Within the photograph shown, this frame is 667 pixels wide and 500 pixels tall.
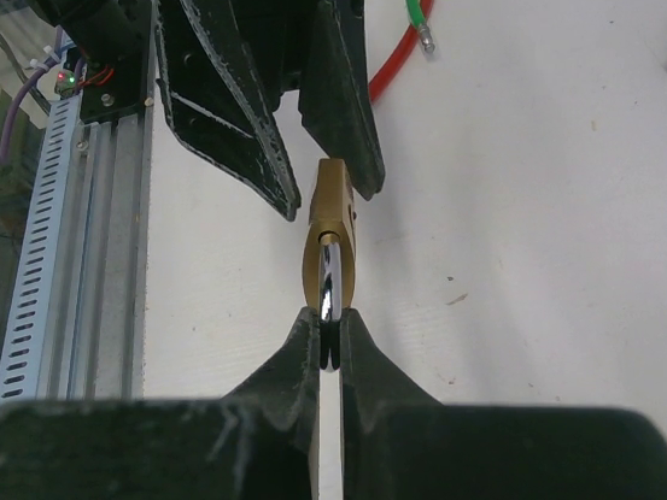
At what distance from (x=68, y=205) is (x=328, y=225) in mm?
391

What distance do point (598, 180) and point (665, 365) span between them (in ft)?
0.452

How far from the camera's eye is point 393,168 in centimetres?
38.3

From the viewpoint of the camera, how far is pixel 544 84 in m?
0.392

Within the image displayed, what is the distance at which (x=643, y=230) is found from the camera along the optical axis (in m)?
0.315

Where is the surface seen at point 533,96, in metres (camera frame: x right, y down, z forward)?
(0.166, -0.126, 0.389)

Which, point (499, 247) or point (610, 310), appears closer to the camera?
point (610, 310)

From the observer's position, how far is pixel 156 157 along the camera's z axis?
44.5 centimetres

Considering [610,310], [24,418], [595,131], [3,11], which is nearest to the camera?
[24,418]

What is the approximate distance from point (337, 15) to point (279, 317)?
0.208 m

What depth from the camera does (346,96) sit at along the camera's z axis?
0.679 ft

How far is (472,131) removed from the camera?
0.385 m

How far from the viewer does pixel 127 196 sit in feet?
1.419

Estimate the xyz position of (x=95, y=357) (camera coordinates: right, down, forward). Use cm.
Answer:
(-18.3, 8.3, 35.8)

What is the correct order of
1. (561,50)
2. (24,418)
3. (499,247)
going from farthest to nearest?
(561,50) → (499,247) → (24,418)

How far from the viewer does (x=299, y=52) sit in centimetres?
22.2

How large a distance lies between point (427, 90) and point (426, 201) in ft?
0.383

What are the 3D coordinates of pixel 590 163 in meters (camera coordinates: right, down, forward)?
(0.192, -0.065, 0.349)

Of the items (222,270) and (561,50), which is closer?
(222,270)

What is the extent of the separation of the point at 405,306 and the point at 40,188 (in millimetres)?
381

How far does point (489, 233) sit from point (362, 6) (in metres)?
0.189

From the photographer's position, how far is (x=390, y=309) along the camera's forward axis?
326 mm

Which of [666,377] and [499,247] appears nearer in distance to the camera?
[666,377]
